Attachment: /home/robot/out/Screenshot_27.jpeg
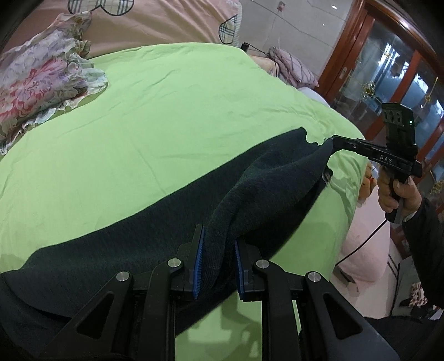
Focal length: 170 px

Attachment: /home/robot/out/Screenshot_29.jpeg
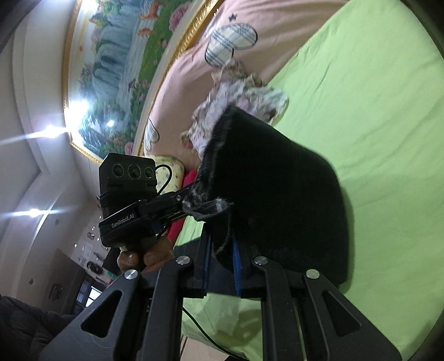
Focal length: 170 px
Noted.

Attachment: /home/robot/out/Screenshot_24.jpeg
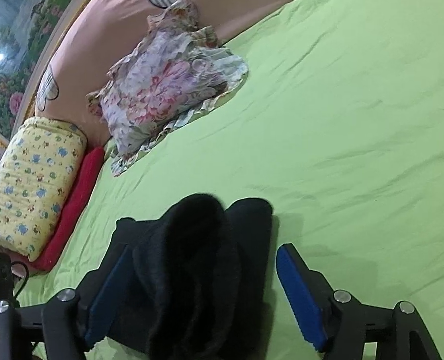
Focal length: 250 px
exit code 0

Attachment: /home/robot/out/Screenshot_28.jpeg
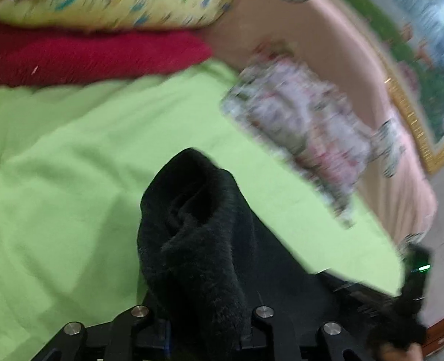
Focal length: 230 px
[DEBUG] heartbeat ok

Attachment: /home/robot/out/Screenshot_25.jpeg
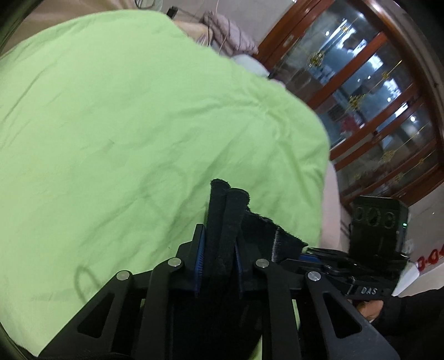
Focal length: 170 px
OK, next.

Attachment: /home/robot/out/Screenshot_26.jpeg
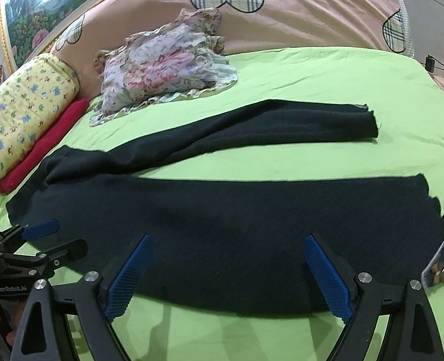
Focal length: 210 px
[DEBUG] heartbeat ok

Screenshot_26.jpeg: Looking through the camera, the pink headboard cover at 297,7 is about 15.3 in away.
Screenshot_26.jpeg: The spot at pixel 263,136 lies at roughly 9.5 in from the camera.
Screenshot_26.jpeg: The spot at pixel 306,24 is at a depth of 16.2 in.
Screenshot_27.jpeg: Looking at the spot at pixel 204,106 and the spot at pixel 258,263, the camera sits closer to the spot at pixel 258,263.
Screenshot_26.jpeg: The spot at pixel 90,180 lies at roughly 10.2 in from the camera.
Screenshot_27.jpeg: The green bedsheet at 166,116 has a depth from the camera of 10.5 in.
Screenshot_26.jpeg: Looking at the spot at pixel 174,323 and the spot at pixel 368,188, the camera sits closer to the spot at pixel 174,323.
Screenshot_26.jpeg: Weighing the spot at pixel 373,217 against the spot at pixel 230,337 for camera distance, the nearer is the spot at pixel 230,337.
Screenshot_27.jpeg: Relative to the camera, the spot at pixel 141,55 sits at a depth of 13.7 in.
